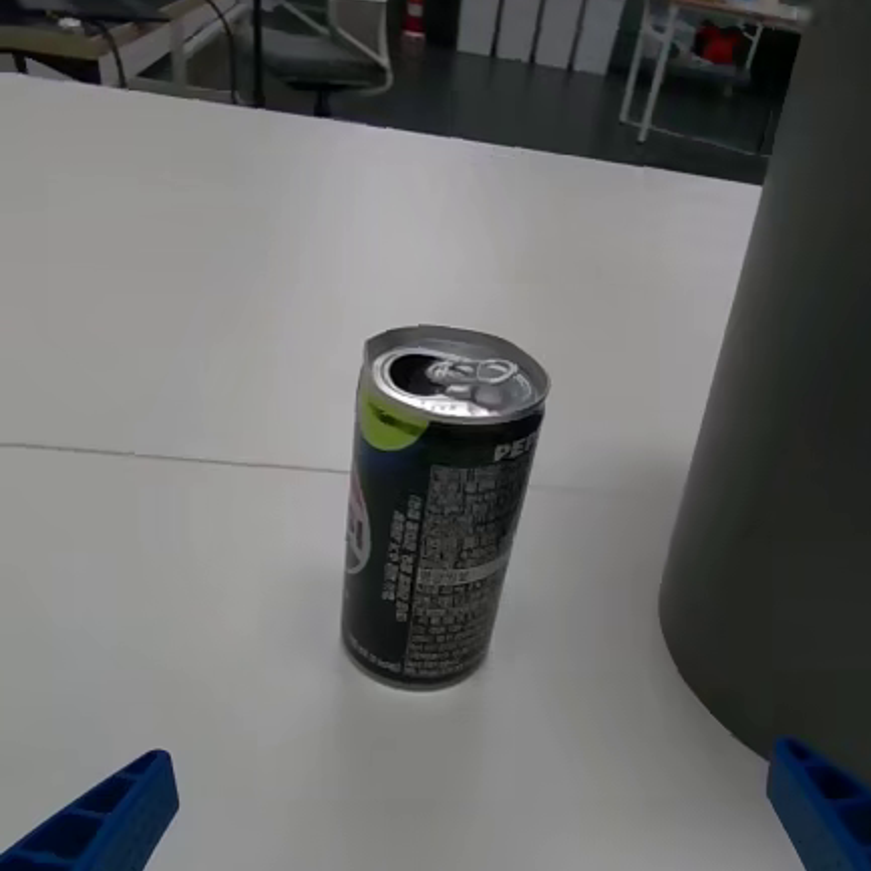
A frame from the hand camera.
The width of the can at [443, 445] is 5cm.
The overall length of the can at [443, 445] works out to 11cm.
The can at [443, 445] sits 20cm from the camera.
